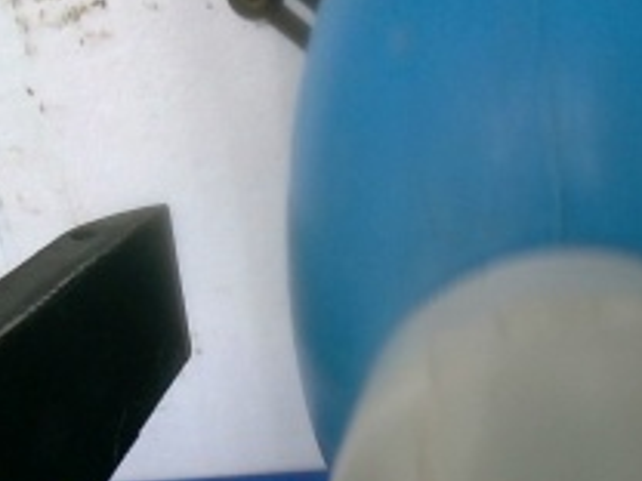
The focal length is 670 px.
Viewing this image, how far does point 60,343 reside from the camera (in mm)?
76

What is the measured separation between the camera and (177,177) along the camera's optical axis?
0.290 meters

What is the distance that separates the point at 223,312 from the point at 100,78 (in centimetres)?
10.9

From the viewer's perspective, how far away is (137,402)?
9.1 centimetres

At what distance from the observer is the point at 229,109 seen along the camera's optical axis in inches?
10.89

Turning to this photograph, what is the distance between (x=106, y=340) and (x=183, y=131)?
0.688ft

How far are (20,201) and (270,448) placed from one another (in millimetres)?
153

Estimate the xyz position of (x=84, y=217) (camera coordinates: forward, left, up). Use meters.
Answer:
(0.306, 0.098, 0.011)

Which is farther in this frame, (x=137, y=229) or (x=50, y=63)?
(x=50, y=63)

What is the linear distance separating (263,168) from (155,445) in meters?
0.142

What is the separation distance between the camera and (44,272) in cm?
8.1

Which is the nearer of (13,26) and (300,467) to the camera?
(13,26)

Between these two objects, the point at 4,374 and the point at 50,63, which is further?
the point at 50,63

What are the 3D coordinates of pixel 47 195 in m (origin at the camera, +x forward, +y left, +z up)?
(0.307, 0.113, 0.020)

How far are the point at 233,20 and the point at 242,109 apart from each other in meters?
0.035

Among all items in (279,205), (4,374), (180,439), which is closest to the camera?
(4,374)

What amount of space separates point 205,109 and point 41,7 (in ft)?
0.248

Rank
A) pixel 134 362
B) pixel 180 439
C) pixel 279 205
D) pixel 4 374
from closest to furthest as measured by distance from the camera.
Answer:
1. pixel 4 374
2. pixel 134 362
3. pixel 279 205
4. pixel 180 439

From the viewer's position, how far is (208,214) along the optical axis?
29.1cm

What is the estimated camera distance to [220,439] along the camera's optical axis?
1.052 feet

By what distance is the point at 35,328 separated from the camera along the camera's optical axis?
0.072 meters

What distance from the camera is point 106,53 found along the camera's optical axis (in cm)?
28.3

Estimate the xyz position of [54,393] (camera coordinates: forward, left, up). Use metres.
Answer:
(0.075, 0.027, -0.016)
